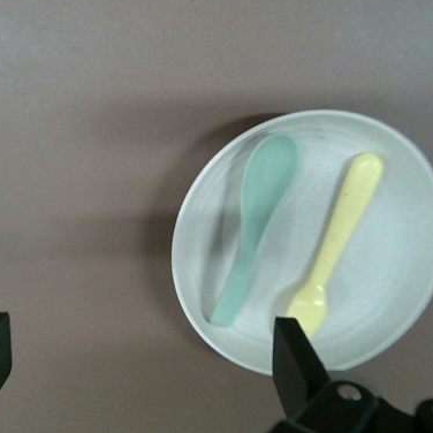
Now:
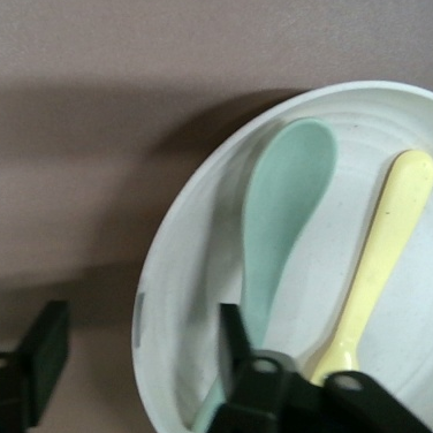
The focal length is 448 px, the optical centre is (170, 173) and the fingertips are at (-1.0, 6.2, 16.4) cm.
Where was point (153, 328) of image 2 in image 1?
[186, 256]
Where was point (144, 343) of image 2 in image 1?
[180, 265]
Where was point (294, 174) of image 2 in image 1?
[271, 168]
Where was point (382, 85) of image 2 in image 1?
[334, 113]
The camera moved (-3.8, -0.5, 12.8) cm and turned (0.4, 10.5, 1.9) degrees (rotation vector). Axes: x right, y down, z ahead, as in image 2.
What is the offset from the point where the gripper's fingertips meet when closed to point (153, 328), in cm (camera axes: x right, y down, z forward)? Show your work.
Match in image 1: (186, 256)
Lens distortion: small
Without the rotation = (186, 256) rotated by (-0.4, -10.5, -1.9) degrees = (106, 261)
Parallax in y = 261 - 328 = -67 px
Pixels from centre = 261 - 173 = 88 px
Depth = (focal length × move down - pixels from centre × move ahead) / parallax = (448 × (-0.5) - 88 × 12.8) / (-67) = (-224 - 1126.4) / (-67) = -1350.4 / (-67) = 20.2 cm
Right of the camera = (x - centre x) × depth / focal length = (153 - 170) × 20.2 / 448 = -0.8 cm
Down from the camera = (y - centre y) × depth / focal length = (328 - 173) × 20.2 / 448 = 7.0 cm
From the fingertips = (right, down, depth) - fingertips = (-0.8, 7.0, 20.2) - (-1.0, 6.2, 16.4) = (0.2, 0.8, 3.8) cm
Would closing now pinch that exact spot? no
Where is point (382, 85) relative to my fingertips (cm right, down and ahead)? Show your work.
Match in image 1: (334, 113)
Lens distortion: small
Without the rotation = (334, 113) rotated by (-0.4, -10.5, -1.9) degrees = (244, 115)
Parallax in x = 244 - 382 = -138 px
Pixels from centre = 244 - 170 = 74 px
Depth = (focal length × move right - pixels from centre × move ahead) / parallax = (448 × (-3.8) - 74 × 12.8) / (-138) = (-1702.4 - 947.2) / (-138) = -2649.6 / (-138) = 19.2 cm
Right of the camera = (x - centre x) × depth / focal length = (382 - 170) × 19.2 / 448 = 9.1 cm
Down from the camera = (y - centre y) × depth / focal length = (85 - 173) × 19.2 / 448 = -3.8 cm
From the fingertips = (right, down, depth) - fingertips = (9.1, -3.8, 19.2) - (-1.0, 6.2, 16.4) = (10.1, -10.0, 2.8) cm
Would closing now pinch that exact spot? no
